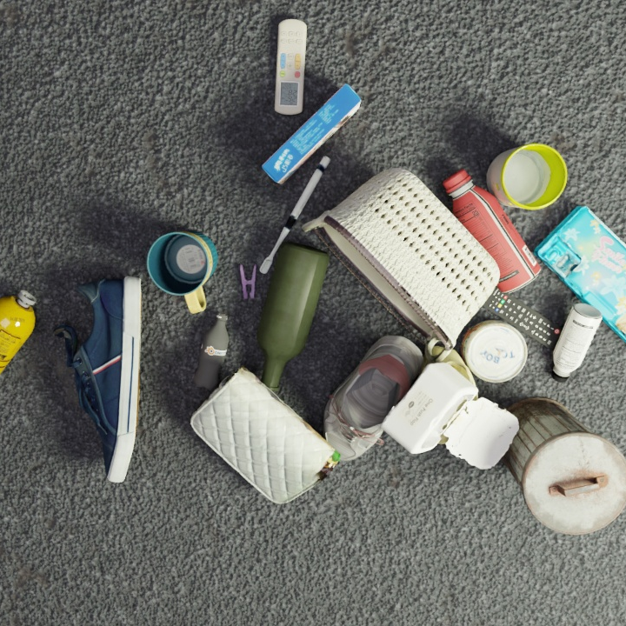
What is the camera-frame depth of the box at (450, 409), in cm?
101.1
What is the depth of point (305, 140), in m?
1.05
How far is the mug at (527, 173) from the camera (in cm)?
105.4
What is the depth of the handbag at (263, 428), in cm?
112.4
